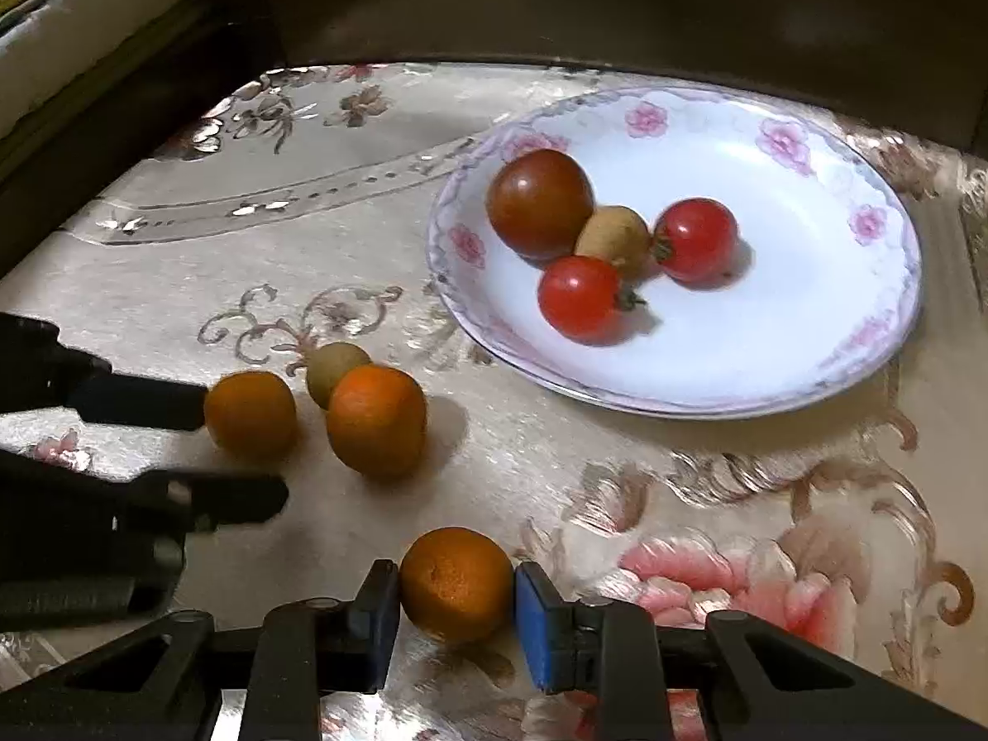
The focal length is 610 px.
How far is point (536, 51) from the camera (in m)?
0.299
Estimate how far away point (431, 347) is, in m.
0.227
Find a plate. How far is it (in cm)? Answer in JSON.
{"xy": [864, 333], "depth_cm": 15.9}
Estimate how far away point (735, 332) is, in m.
0.192
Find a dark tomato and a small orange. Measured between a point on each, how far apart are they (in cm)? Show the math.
Dark tomato: pixel (539, 203), depth ≈ 20.2 cm
Small orange: pixel (456, 583), depth ≈ 13.1 cm
Offset across the image ≈ 11.5 cm
Depth offset = 20.2 − 13.1 = 7.1 cm
Distance = √(offset across the image² + depth offset²) = √(11.5² + 7.1²) = 13.5 cm
